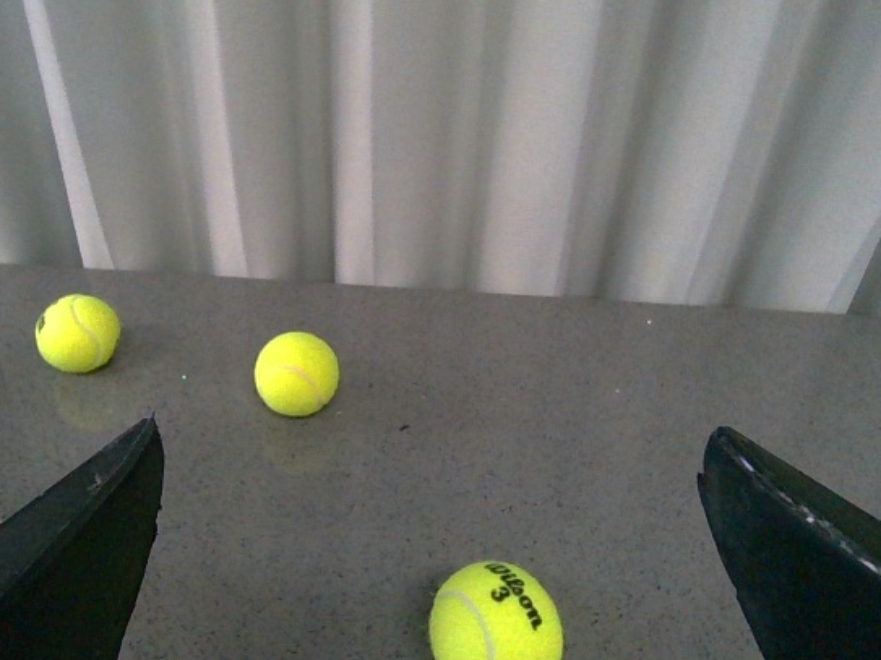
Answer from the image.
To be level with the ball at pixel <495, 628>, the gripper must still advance 11.2 centimetres.
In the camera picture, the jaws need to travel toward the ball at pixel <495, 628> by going down.
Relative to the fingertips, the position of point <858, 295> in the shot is higher.
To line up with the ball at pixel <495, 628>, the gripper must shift right.
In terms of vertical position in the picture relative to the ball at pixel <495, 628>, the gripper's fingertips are further up.
